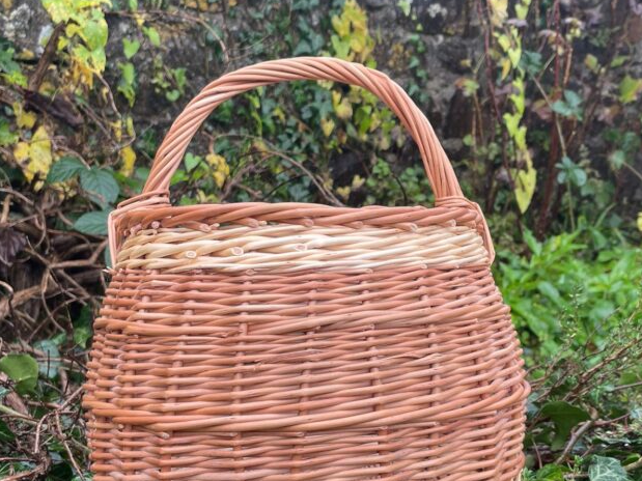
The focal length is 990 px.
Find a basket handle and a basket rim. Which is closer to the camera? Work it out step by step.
Basket handle: at (292, 72), depth ≈ 82.6 cm
Basket rim: at (295, 214), depth ≈ 73.7 cm
Depths: 73.7 < 82.6
Answer: basket rim
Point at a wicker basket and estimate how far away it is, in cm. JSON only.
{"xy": [306, 367], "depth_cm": 70.7}
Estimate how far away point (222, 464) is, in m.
0.701
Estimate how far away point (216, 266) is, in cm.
72.4
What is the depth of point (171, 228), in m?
0.772
